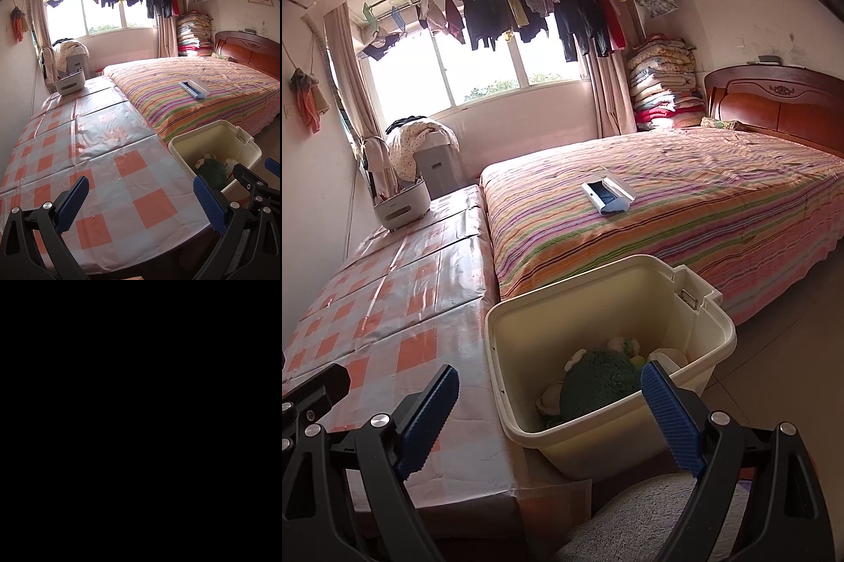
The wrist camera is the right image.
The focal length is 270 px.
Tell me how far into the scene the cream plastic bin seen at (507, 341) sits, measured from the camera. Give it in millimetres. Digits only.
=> 296
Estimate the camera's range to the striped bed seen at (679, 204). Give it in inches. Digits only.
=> 17.5
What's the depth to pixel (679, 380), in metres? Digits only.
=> 0.178
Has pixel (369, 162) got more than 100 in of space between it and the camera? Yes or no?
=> no
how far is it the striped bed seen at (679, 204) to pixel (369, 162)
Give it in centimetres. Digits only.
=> 178.4
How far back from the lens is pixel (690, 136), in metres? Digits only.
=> 1.206
